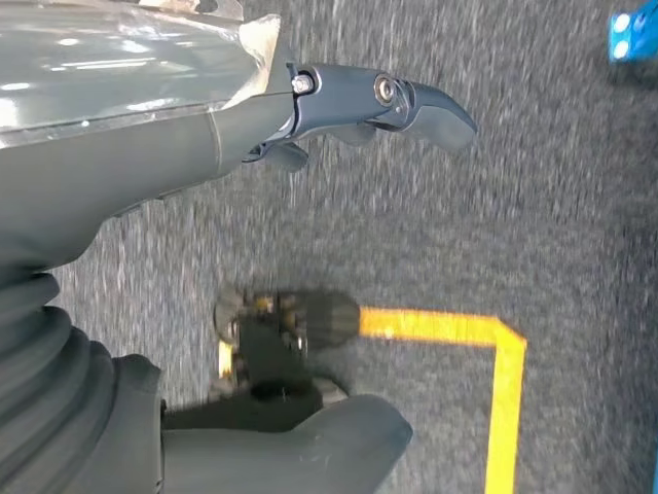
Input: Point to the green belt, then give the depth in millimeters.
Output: I don't see the green belt anywhere in the frame.
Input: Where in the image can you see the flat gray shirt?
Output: I'd need a view that shows the flat gray shirt, and this one doesn't.
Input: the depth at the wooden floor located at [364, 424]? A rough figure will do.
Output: No wooden floor in view, so I can't say.
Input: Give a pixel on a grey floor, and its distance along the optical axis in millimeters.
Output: [545, 205], 246 millimeters
